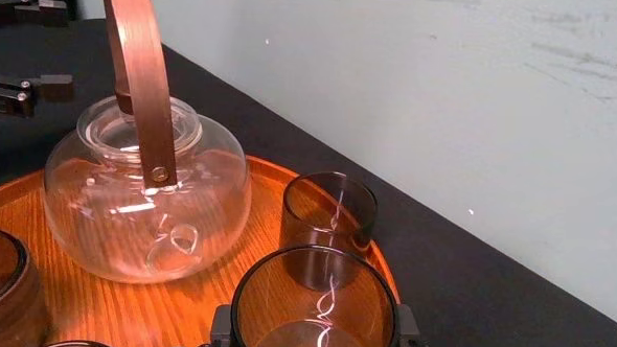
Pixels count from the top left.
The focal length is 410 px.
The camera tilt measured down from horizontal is 35 deg.
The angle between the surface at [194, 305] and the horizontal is 0 deg.
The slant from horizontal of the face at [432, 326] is 0 deg.
